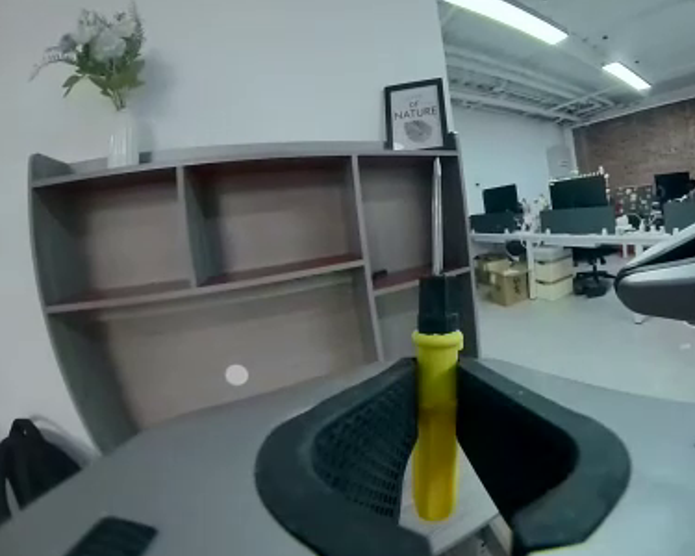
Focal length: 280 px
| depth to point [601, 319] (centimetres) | 192 |
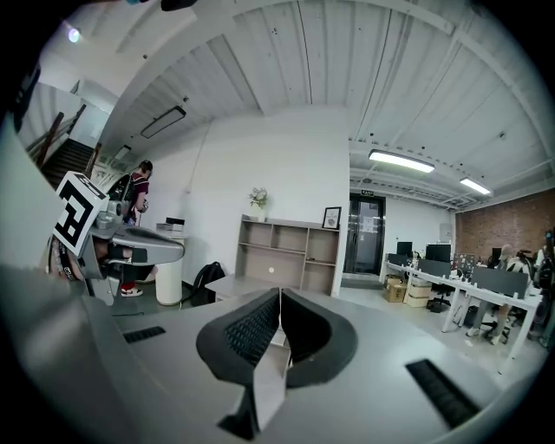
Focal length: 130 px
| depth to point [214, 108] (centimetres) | 155 |
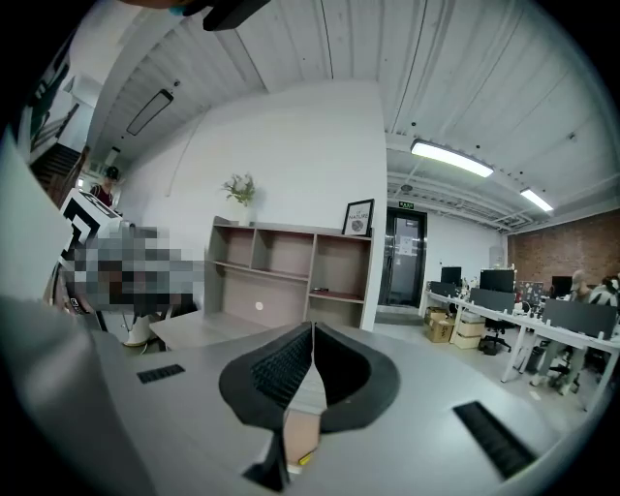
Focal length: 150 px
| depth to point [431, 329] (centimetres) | 201 |
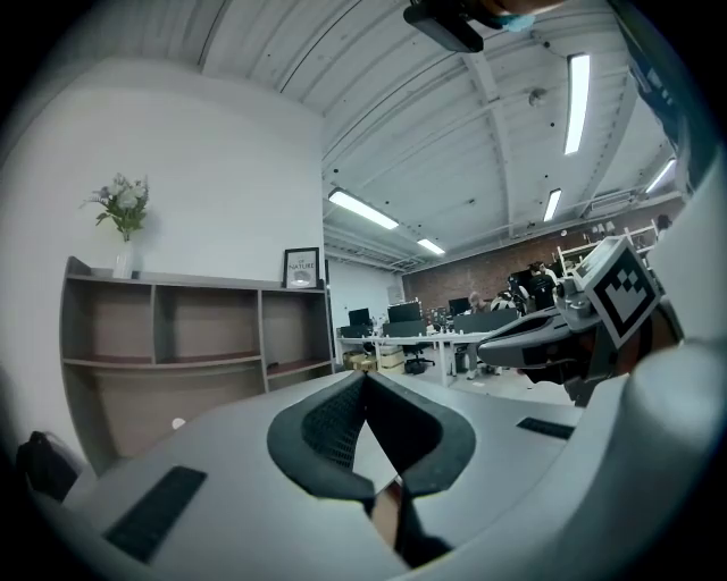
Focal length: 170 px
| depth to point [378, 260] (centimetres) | 517 |
